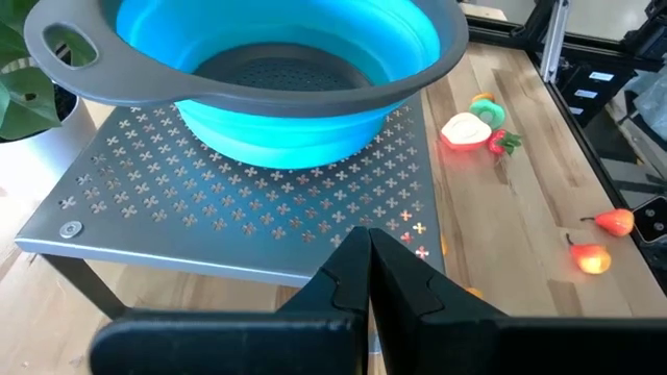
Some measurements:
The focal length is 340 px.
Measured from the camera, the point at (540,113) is 0.576 metres away.
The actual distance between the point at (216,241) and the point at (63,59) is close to 0.107 metres.
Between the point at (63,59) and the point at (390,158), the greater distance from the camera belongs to the point at (390,158).
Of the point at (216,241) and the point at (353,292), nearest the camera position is the point at (353,292).
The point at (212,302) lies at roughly 0.301 metres from the camera.
